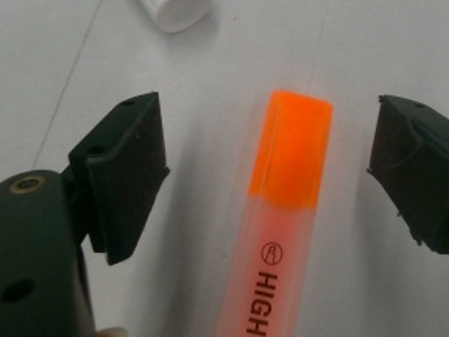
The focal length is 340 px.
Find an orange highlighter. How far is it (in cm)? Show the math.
Position in the image: (264, 294)
Opposite edges: (245, 212), (310, 227)
Apparent span = sqrt((310 - 245)^2 + (227 - 212)^2) = 67 px
Actual span: about 2.2 cm
Depth = focal length * actual span / apparent span = 340 * 2.2 / 67 = 11.2 cm
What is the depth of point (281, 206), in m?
0.113
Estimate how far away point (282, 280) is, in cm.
10.8
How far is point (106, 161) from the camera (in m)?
0.072
